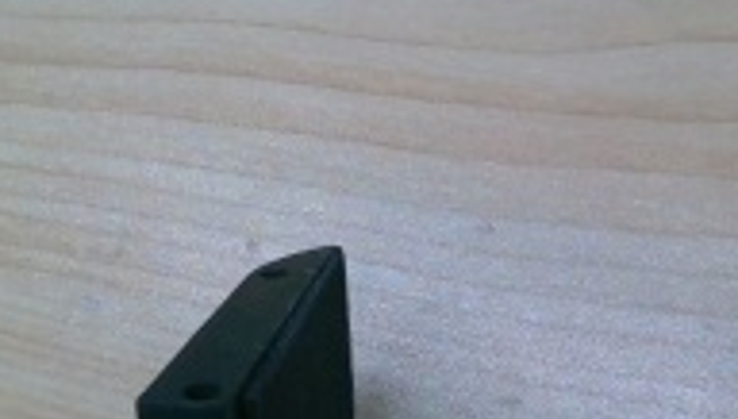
Along the camera's viewing axis, the spot at <482, 147> is 13 centimeters out.
A string stretched from the spot at <417, 51> to the spot at <540, 244> would measure 4 centimeters.
The range from the camera to the spot at <597, 221> is 12 centimeters.
The spot at <317, 155> has a depth from the camera of 13 centimeters.
In camera coordinates, the spot at <540, 244> has a depth of 12 centimeters.
The spot at <636, 417> appears at a camera distance of 10 centimeters.
Comparing the spot at <417, 51> with the spot at <628, 221>, the nearer to the camera is the spot at <628, 221>.
